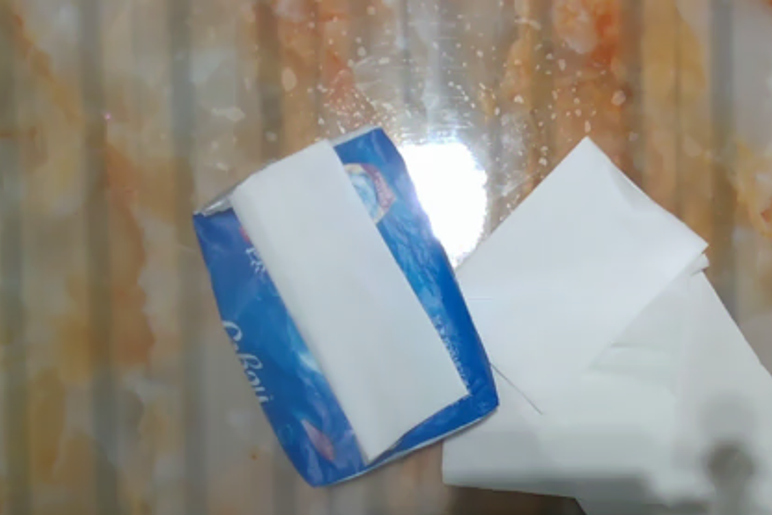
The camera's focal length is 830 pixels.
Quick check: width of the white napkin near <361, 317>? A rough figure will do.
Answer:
5 centimeters
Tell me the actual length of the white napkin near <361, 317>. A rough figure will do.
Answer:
13 centimeters
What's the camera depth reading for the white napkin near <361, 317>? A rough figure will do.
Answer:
37 centimeters
